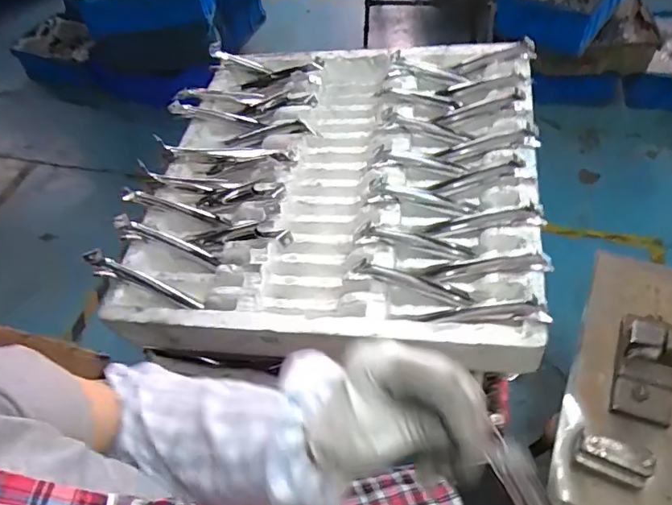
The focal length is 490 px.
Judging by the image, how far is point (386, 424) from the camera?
27.3 centimetres

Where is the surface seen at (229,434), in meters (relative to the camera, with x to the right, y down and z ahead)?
(-0.075, 0.130, 0.359)

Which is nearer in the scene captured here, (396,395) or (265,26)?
(396,395)

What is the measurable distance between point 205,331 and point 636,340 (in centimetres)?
50.7

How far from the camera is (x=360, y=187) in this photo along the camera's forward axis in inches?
28.05

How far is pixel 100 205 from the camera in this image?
1.778 meters

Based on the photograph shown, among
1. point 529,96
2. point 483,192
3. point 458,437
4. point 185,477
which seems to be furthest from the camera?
point 529,96

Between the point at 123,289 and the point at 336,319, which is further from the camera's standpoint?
the point at 123,289

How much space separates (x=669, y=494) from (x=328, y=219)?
51.6cm

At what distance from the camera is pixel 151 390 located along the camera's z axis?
42.5cm

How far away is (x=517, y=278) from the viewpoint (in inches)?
21.94

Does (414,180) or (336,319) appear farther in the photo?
(414,180)

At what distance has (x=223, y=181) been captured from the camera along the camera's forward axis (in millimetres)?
748

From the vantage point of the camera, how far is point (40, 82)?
2276 millimetres

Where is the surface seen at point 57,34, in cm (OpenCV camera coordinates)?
(-125.8, -99.2, 236.5)

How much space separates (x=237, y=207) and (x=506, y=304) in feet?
1.311

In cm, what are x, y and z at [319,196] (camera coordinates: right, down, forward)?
(-2.3, -8.1, 72.7)

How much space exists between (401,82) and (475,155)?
0.186 m

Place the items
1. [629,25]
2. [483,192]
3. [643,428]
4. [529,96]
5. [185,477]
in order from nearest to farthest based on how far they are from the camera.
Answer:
1. [185,477]
2. [643,428]
3. [483,192]
4. [529,96]
5. [629,25]

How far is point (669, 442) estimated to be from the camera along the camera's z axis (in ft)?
1.691

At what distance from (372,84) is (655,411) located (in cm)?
64.0

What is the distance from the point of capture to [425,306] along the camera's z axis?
577 mm

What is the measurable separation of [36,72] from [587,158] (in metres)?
2.361
